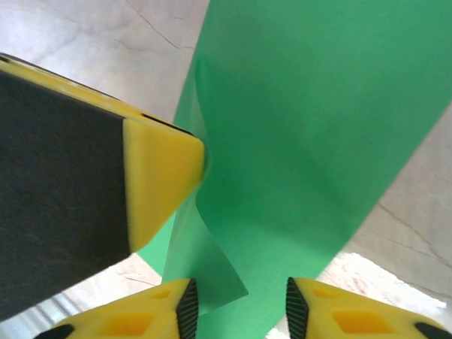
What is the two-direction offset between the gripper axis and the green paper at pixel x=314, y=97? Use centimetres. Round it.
The in-plane displacement from the gripper axis to the green paper at pixel x=314, y=97 amounts to 3 centimetres right and 5 centimetres up.
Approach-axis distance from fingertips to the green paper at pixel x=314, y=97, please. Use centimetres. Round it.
4 centimetres forward.
